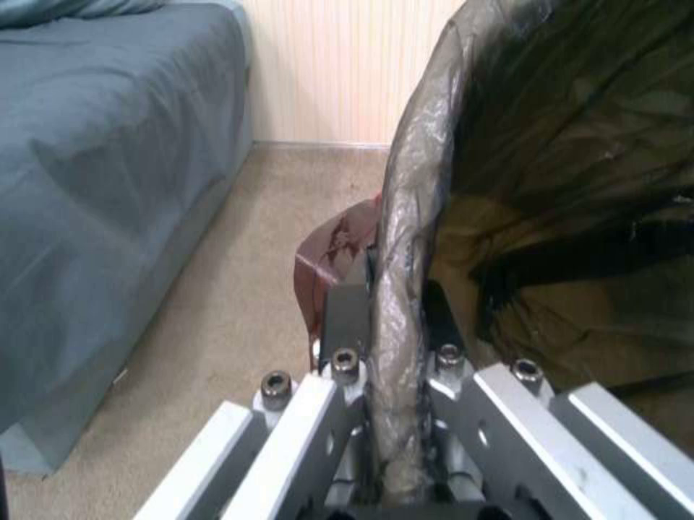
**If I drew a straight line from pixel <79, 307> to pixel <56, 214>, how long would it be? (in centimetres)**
~7.3 centimetres

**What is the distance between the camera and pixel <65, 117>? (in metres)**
~0.390 metres

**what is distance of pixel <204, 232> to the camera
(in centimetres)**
~77.0 centimetres

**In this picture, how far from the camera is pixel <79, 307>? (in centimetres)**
~36.7 centimetres

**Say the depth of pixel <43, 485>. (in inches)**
~17.3 inches

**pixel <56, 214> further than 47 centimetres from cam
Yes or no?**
No

